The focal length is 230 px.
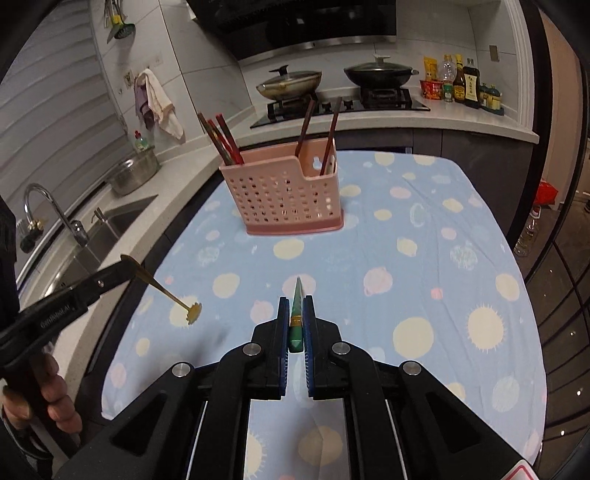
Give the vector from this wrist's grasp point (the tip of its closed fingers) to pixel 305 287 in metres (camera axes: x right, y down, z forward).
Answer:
(0.012, 0.019, 0.192)

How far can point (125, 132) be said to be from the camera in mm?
819

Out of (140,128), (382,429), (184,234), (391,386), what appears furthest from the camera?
(140,128)

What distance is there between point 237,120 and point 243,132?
0.287m

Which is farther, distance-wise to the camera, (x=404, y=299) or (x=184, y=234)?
(x=184, y=234)

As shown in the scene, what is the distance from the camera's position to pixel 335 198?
355mm

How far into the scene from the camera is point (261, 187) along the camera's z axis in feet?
1.150

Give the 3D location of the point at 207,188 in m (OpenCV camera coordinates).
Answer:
(-0.279, -0.185, 0.660)

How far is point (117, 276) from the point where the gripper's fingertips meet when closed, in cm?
14.9

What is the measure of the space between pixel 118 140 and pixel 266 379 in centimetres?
128.6

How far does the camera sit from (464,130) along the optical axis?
59.2cm

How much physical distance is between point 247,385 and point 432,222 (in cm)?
39.3

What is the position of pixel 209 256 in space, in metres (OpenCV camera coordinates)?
(-0.164, 0.016, 0.411)

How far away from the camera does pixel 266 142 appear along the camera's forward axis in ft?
2.687

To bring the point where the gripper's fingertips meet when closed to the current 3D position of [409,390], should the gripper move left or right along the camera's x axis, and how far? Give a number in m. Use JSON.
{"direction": "right", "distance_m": 0.035}

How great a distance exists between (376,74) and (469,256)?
2.710ft

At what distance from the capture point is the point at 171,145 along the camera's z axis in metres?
0.876

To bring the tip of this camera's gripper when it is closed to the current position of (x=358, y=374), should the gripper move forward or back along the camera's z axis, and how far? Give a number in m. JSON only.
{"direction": "back", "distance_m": 0.065}

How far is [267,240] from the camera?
40.9cm

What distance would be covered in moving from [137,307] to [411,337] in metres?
0.510

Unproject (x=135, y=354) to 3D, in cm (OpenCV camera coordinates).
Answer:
(-27.4, 17.9, 28.5)

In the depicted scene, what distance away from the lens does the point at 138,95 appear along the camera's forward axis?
0.645 m

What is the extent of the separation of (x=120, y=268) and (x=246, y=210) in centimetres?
27.0

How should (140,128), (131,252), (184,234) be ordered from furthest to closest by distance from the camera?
(140,128) > (184,234) > (131,252)

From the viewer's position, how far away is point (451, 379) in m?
0.180

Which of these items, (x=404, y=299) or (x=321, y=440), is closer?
(x=321, y=440)

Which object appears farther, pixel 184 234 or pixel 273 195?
pixel 184 234
